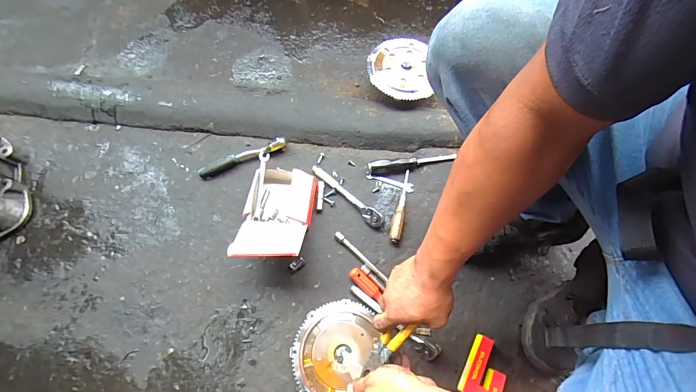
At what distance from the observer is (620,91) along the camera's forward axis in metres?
0.209

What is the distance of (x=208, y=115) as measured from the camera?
74.7cm

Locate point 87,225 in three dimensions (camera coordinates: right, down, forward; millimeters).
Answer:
(-560, 63, 679)

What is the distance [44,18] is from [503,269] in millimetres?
1350

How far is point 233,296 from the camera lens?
2.076 feet

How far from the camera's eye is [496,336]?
2.034 feet

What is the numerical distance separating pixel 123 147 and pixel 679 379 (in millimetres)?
978

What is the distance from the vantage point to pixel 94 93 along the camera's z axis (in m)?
0.759

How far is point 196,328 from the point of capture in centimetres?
61.3

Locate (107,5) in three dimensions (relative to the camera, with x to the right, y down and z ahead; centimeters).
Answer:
(-67.1, -53.1, 88.0)

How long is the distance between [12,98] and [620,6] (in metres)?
1.124

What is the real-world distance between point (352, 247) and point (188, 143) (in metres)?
0.459

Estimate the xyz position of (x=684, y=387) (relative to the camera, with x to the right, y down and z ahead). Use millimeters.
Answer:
(292, 166, 274)

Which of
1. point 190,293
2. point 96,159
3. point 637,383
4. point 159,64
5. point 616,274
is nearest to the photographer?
point 637,383

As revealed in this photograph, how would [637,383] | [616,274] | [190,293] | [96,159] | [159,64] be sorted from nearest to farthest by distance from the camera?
1. [637,383]
2. [616,274]
3. [190,293]
4. [96,159]
5. [159,64]

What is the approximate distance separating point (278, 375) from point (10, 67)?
41.04 inches

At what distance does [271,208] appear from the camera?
67.9 centimetres

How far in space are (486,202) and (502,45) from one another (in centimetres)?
15.3

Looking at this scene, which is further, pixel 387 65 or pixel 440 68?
pixel 387 65

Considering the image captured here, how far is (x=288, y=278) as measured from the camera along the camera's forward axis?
0.643m

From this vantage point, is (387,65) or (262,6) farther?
(262,6)

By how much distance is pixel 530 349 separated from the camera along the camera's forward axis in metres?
0.586

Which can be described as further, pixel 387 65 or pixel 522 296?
pixel 387 65
